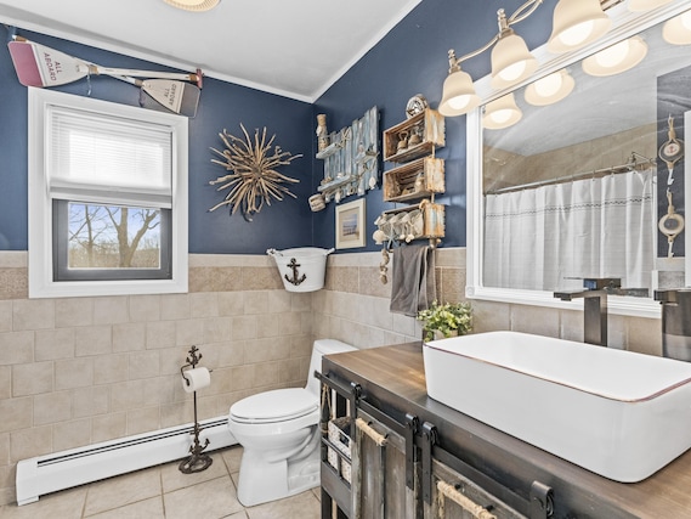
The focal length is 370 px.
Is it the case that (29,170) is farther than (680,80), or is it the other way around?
(29,170)

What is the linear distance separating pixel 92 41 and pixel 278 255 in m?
1.71

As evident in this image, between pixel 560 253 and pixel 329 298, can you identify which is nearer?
pixel 560 253

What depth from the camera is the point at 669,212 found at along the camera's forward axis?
101 centimetres

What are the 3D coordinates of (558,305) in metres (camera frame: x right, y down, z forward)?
(0.71, 0.15, 1.24)

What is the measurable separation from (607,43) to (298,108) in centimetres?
224

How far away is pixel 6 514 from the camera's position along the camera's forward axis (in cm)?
194

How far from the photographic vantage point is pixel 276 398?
2.22 metres

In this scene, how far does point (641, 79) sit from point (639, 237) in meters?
0.46

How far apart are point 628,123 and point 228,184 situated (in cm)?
231

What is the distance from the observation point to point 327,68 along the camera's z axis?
101 inches

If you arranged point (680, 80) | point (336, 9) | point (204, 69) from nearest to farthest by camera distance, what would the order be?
1. point (680, 80)
2. point (336, 9)
3. point (204, 69)

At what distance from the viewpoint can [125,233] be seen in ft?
7.97

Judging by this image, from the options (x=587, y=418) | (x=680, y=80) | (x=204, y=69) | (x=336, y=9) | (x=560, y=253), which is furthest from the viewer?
(x=204, y=69)

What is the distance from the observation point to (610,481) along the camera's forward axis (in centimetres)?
64

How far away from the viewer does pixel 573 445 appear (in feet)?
2.27

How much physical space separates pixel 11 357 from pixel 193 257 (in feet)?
3.58

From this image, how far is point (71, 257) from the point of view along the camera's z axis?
2.26 metres

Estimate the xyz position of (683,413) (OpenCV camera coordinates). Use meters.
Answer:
(0.65, 0.30, 0.72)

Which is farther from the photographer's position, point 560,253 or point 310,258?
point 310,258

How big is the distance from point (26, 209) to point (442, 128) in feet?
7.57

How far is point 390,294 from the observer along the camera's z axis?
6.81 ft

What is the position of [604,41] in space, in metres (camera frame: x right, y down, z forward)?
(0.79, -0.67, 1.14)
